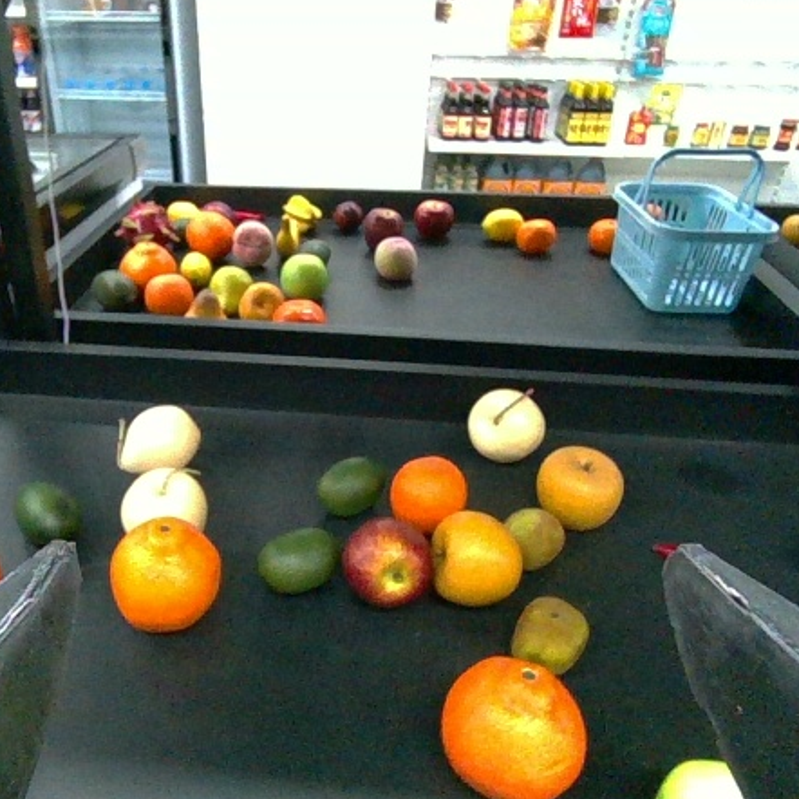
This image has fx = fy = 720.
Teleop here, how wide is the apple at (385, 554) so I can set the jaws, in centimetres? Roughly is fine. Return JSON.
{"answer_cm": 8}
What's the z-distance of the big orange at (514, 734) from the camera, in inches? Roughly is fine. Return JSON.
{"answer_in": 19}
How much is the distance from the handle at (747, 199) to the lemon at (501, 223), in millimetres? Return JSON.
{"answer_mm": 460}
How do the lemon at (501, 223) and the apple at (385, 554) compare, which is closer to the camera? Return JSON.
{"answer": "apple"}
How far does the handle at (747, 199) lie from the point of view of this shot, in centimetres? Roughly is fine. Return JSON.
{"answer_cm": 137}
